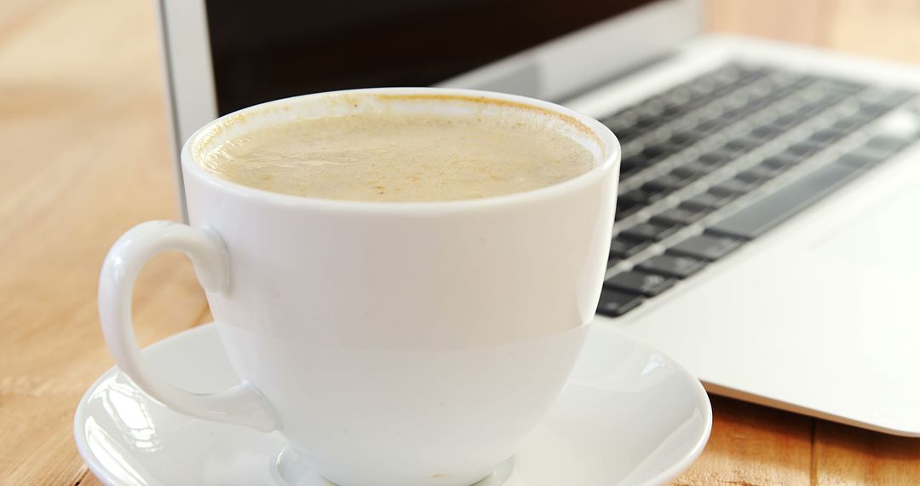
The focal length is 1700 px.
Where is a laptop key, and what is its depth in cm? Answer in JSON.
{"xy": [784, 201], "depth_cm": 60.8}
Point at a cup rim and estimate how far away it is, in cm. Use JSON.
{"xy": [409, 205], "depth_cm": 37.1}
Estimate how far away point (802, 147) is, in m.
0.68
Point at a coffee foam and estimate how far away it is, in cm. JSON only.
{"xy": [397, 147], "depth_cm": 44.2}
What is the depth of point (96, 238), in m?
0.60
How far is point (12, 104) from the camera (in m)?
0.77
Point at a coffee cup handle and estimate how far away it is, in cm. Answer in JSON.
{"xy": [123, 327], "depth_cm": 38.8}
